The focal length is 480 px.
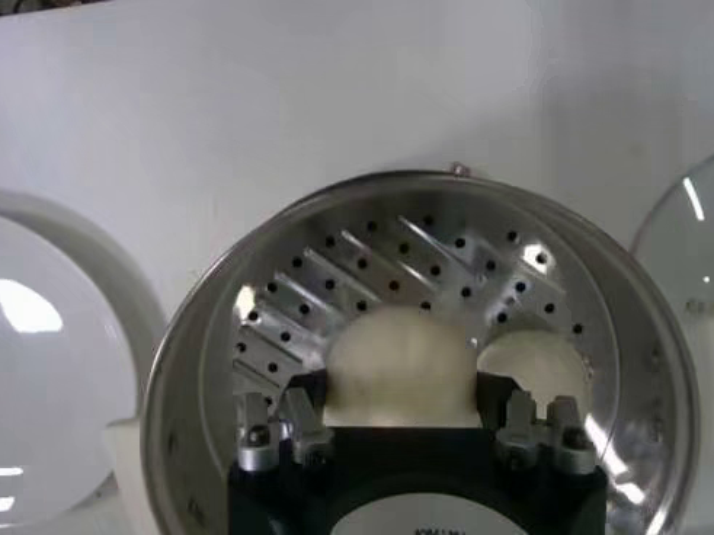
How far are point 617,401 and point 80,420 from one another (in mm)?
483

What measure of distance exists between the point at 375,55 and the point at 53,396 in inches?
17.58

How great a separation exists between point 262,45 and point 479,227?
0.850ft

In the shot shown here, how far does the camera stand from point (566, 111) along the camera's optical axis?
1.384 ft

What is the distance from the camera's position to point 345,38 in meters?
0.413

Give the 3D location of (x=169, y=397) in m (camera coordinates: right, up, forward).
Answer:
(-0.103, -0.072, 0.265)

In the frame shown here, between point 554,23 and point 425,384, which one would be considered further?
point 554,23

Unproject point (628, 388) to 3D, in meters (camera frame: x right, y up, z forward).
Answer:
(0.178, -0.079, 0.302)

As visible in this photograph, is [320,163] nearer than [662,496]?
No

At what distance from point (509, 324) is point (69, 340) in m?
0.406

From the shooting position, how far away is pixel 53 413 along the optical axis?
1.575 feet

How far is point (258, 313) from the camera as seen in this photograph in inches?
12.30

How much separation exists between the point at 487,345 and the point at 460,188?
130 mm

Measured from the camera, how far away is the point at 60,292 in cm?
44.7

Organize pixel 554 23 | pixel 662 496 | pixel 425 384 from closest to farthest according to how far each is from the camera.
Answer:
1. pixel 425 384
2. pixel 662 496
3. pixel 554 23

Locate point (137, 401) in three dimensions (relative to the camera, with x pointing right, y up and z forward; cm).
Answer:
(-20.7, -12.7, 45.7)

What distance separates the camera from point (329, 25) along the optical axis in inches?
16.20

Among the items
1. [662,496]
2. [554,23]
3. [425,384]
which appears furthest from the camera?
[554,23]

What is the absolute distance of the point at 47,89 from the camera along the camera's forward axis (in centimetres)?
42.5

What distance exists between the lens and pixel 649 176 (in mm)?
432

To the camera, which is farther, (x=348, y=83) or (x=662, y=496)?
(x=348, y=83)

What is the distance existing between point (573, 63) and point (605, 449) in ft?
1.058

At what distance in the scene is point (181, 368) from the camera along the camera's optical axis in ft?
0.900
